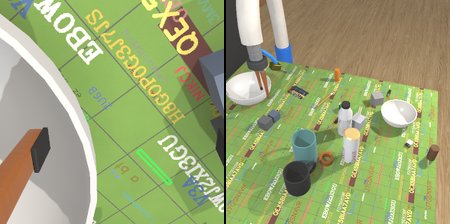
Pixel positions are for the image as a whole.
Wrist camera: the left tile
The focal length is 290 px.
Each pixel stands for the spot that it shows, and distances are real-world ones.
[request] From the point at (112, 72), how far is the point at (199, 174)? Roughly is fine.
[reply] roughly 4 inches
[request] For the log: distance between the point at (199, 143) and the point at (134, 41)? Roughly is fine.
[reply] I'd say 4 inches.
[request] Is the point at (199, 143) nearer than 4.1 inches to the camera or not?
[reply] no
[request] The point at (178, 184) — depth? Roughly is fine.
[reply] Roughly 9 inches.
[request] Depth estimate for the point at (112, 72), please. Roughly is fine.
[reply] Estimated at 7 inches.
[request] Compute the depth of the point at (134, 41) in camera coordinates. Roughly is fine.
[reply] Roughly 7 inches from the viewpoint.
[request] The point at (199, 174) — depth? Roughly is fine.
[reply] It's about 9 inches away.
